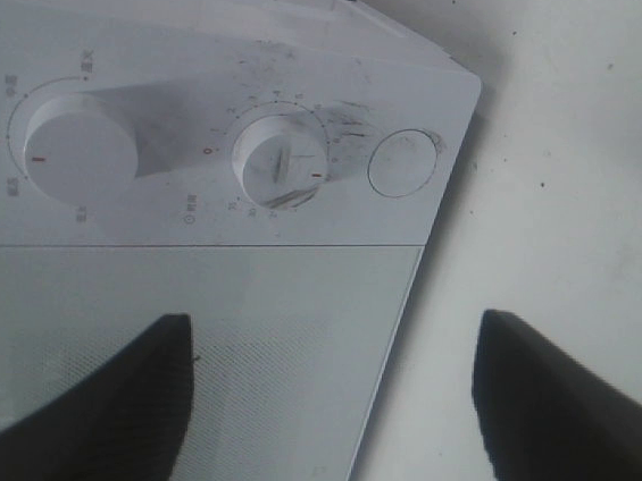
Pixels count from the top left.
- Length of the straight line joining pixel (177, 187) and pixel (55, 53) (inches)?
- That's roughly 2.6 in.
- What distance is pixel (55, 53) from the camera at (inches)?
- Around 7.6 in.
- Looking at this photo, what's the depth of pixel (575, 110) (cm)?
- About 22.5 cm.
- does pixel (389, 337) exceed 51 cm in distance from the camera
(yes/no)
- No.
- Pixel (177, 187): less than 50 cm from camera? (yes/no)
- Yes.
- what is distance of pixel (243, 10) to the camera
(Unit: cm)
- Estimated at 24.6 cm.
